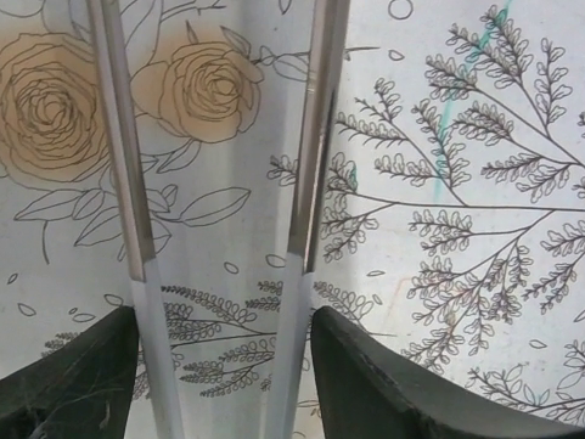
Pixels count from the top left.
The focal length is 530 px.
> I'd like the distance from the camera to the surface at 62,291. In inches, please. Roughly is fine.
6in
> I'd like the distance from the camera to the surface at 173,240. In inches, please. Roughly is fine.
6in
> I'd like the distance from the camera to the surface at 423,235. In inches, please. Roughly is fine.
6in
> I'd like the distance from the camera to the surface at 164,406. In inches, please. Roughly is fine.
6in
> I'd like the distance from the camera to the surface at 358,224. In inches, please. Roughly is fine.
6in
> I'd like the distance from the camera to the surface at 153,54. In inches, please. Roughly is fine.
5in
